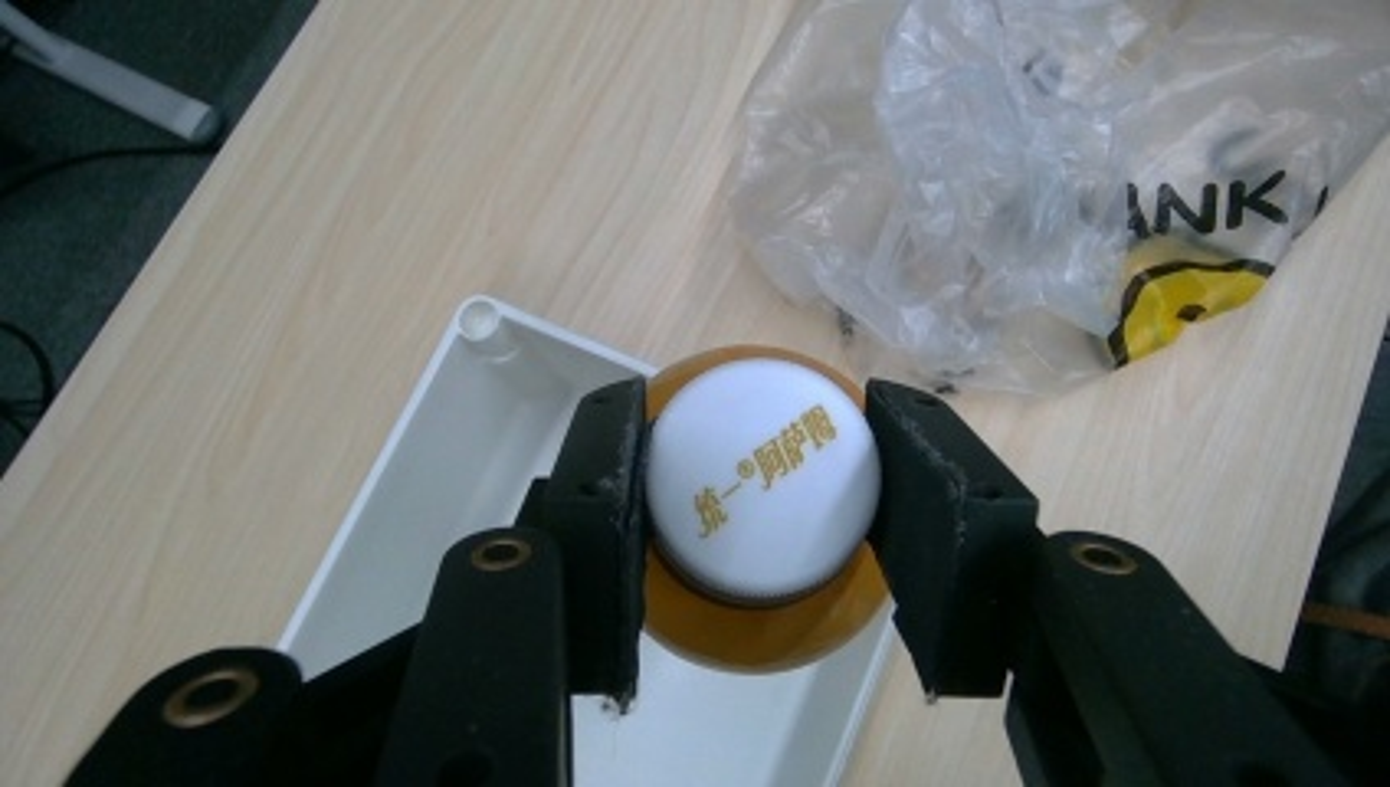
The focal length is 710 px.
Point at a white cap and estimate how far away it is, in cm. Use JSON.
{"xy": [758, 450], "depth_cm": 9.1}
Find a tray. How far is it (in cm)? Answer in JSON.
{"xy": [716, 729], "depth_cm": 31.6}
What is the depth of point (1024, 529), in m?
0.073
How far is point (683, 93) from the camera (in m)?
0.395
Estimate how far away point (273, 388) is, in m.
0.378
